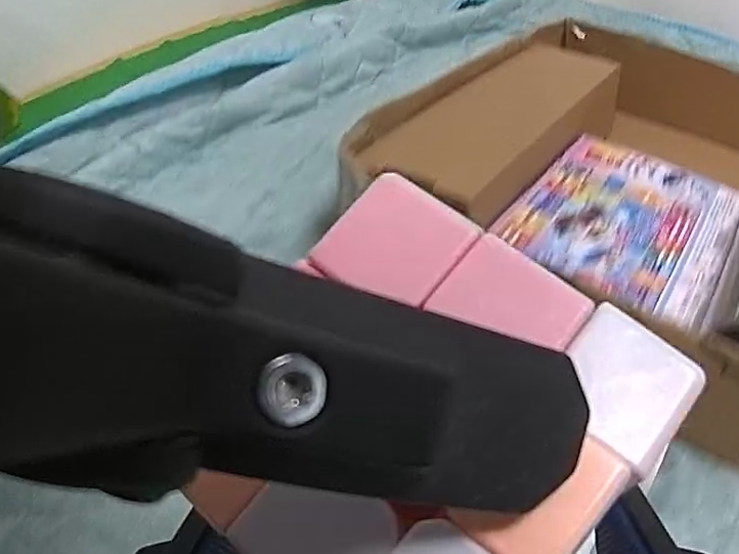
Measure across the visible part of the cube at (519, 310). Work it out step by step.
Real size: about 2.2 cm
Edge pixels: (454, 268), (568, 342)
Size in the image = sqrt((568 - 454)^2 + (342 - 268)^2) = 136 px
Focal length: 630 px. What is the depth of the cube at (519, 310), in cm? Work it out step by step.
Depth = focal length * real size / size in the image = 630 * 2.2 / 136 = 10.2 cm
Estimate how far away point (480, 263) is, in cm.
10.3
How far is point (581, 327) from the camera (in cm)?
9.9
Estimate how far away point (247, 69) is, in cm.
54.6
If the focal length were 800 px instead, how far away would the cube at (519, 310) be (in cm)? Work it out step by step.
Depth = focal length * real size / size in the image = 800 * 2.2 / 136 = 12.9 cm
